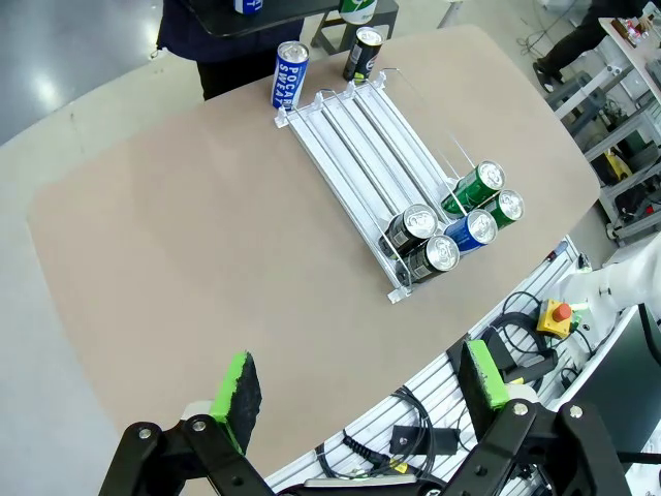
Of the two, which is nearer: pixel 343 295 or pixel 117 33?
pixel 343 295

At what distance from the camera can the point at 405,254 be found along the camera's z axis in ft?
1.808

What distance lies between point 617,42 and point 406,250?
184.2cm

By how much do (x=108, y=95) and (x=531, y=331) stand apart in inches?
76.71

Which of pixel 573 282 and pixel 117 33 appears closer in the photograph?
pixel 573 282

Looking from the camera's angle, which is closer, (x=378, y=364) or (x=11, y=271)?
(x=378, y=364)

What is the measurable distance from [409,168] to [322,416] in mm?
450

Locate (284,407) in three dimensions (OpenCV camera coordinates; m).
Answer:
(-0.067, 0.229, 0.519)

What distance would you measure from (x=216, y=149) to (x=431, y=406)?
25.53 inches

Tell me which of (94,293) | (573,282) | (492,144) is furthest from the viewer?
(573,282)

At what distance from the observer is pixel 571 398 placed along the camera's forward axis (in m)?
0.716

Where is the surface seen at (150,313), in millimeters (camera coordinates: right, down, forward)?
(-268, 91, 511)

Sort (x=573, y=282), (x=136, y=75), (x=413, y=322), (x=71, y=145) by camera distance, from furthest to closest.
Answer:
(x=136, y=75)
(x=71, y=145)
(x=573, y=282)
(x=413, y=322)

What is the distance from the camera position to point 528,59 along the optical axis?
85.70 inches

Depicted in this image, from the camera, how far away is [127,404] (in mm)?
467

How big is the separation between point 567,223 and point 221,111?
772 mm

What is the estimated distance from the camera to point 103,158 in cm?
55.3

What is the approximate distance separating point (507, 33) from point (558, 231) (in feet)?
7.613

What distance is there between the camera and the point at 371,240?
0.606 metres

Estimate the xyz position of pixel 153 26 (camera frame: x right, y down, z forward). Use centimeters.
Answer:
(-98.2, -125.9, 165.2)

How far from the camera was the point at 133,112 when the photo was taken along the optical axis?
149.0cm

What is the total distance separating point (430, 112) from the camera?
2.368 ft

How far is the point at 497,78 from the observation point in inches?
32.08
